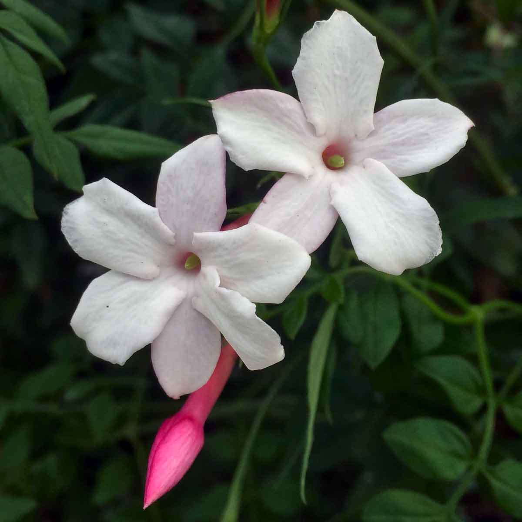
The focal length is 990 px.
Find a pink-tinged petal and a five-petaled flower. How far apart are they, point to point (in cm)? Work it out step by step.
Pink-tinged petal: pixel (338, 78), depth ≈ 13.4 cm
Five-petaled flower: pixel (342, 151), depth ≈ 14.2 cm
Offset across the image ≈ 0.9 cm
Depth offset = 14.2 - 13.4 = 0.8 cm
Total distance = √(offset across the image² + depth offset²) = √(0.9² + 0.8²) = 1.2 cm
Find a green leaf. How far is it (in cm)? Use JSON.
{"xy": [316, 382], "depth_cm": 14.5}
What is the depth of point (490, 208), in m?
0.18
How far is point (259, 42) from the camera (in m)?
0.14
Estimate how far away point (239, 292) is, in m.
0.13
